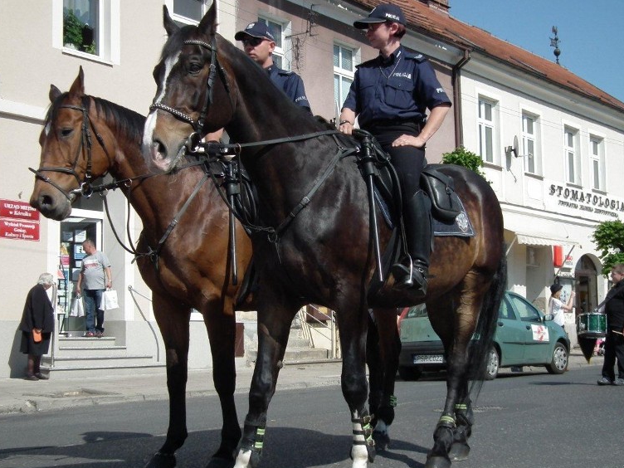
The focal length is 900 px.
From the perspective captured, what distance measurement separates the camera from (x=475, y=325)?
22.2 ft

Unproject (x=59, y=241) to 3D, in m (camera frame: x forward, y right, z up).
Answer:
(16.83, -4.74, -0.13)

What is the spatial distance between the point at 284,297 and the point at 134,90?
46.4 ft

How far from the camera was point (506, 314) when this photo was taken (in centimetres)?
1771

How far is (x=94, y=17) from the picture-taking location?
18.2m

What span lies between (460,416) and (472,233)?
4.30ft

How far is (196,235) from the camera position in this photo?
6293mm

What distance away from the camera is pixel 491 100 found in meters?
30.5

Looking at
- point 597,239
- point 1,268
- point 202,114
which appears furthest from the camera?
point 597,239

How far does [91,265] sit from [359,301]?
12453 millimetres

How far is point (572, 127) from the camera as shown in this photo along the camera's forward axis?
113 ft

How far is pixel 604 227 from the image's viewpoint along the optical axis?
2839cm

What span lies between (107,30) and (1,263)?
5.40 metres

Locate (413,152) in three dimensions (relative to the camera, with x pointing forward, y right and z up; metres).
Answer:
(5.87, 0.67, 0.54)

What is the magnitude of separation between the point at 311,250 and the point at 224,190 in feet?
5.45

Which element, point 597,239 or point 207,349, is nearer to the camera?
point 207,349

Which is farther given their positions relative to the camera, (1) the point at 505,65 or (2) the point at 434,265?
(1) the point at 505,65

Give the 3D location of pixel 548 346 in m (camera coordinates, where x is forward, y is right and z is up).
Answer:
(18.45, 4.86, -2.32)

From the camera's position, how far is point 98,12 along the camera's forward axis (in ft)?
60.0

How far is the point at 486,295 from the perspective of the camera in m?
7.23

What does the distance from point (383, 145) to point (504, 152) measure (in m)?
25.1

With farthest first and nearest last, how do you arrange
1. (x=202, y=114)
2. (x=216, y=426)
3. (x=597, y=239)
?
(x=597, y=239)
(x=216, y=426)
(x=202, y=114)

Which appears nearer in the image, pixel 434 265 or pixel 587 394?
pixel 434 265
